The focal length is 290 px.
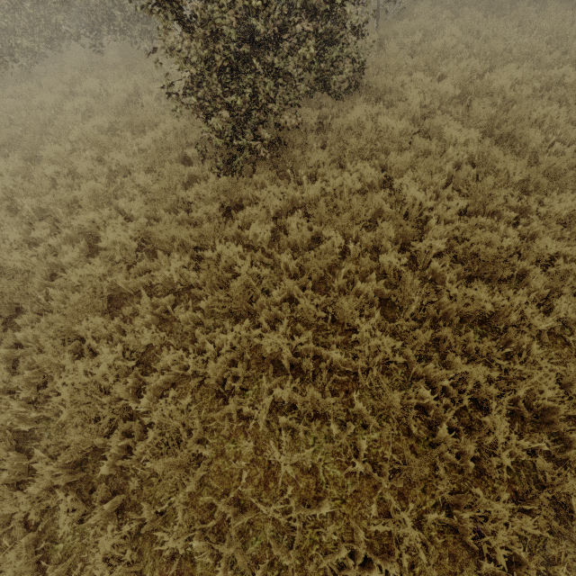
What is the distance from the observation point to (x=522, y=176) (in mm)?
5062

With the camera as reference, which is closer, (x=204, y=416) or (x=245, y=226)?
(x=204, y=416)

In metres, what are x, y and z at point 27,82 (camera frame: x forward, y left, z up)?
(8.87, 8.02, 6.33)

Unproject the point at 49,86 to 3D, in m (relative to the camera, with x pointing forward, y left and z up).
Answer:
(9.32, 7.70, 6.51)

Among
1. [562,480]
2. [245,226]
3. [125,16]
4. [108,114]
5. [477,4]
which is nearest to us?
[562,480]

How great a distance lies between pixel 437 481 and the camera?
316 centimetres

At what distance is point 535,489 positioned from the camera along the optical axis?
284cm

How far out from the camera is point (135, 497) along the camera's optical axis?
3.28 meters

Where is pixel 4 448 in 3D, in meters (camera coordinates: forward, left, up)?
(3.52, 3.47, -1.96)

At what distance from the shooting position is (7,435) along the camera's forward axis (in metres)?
3.49

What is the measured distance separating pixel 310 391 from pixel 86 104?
423 inches

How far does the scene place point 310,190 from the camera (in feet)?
17.1

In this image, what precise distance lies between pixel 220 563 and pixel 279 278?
357cm

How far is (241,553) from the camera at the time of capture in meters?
2.83

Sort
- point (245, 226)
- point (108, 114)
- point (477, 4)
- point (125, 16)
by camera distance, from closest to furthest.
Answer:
point (245, 226) < point (108, 114) < point (125, 16) < point (477, 4)

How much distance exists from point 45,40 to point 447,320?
45.3ft

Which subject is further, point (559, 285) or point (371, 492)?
point (559, 285)

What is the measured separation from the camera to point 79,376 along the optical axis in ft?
11.6

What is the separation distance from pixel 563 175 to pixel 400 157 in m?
3.17

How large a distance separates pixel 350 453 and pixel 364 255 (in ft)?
9.97

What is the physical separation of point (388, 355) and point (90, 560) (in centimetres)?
383

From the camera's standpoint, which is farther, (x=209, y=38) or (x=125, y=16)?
(x=125, y=16)

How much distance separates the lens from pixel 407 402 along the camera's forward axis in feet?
11.1
